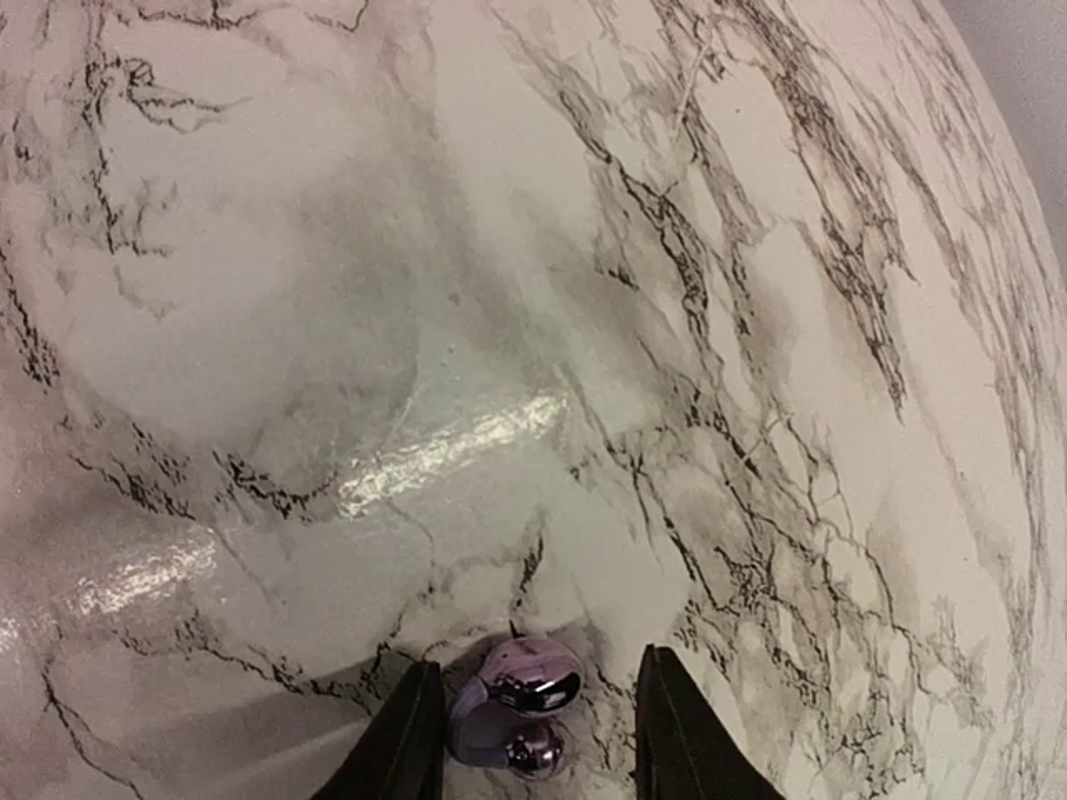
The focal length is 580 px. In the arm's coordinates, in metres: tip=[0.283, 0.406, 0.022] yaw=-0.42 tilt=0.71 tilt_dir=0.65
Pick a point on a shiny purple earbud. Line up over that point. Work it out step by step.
Shiny purple earbud: at (530, 675)
Going straight down, the gripper lands at: (526, 687)
Gap right in the image ≈ -0.001 m
Gap up in the image ≈ 0.004 m
Image right, in the arm's axes = (cos(yaw), sin(yaw)) = (cos(-0.42), sin(-0.42)) = (0.913, -0.408)
Image up, in the arm's axes = (-sin(yaw), cos(yaw)) = (0.408, 0.913)
Move = gap right × image right + gap up × image up = -0.001 × (0.913, -0.408) + 0.004 × (0.408, 0.913) = (0.001, 0.004) m
Goal = tip + move = (0.283, 0.406) + (0.001, 0.004) = (0.284, 0.410) m
Length of the move = √(0.001² + 0.004²) = 0.004 m
Lined up before the move (within 0.02 m)? 0.004 < 0.02, so yes
